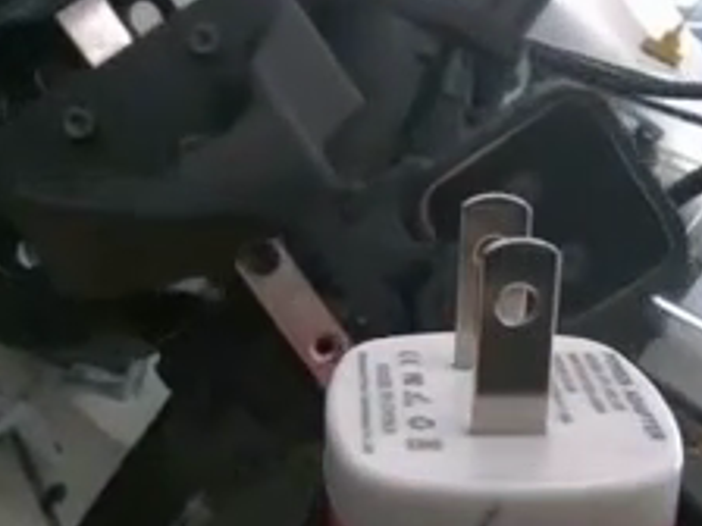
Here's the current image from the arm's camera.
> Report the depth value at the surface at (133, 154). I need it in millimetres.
181
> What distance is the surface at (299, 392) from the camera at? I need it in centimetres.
20.5
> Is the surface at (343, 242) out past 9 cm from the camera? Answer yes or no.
yes
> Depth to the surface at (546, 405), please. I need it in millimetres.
86
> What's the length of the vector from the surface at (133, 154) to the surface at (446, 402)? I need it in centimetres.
10.6
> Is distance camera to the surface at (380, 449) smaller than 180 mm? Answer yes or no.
yes
